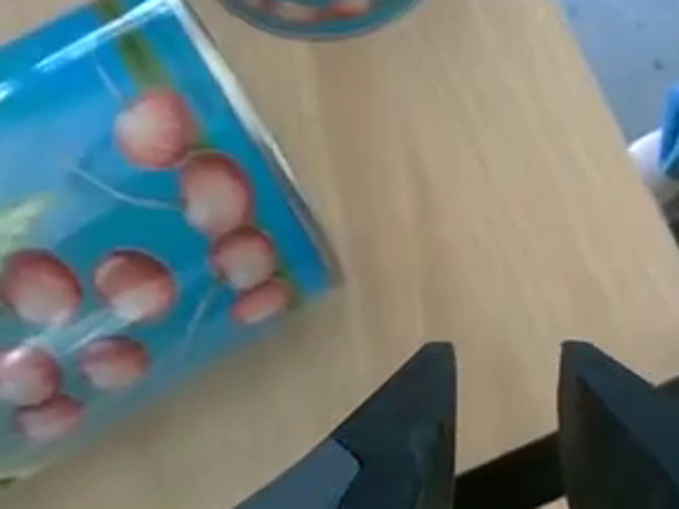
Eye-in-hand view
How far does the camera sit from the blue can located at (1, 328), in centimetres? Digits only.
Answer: 12.0
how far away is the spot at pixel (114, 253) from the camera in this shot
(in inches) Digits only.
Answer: 4.7
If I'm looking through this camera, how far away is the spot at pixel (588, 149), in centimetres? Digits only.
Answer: 17.7
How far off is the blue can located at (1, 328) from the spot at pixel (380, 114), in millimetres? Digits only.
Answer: 97
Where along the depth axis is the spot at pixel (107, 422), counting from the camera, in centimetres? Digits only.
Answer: 14.0
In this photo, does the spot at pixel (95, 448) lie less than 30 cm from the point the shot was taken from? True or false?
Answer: true
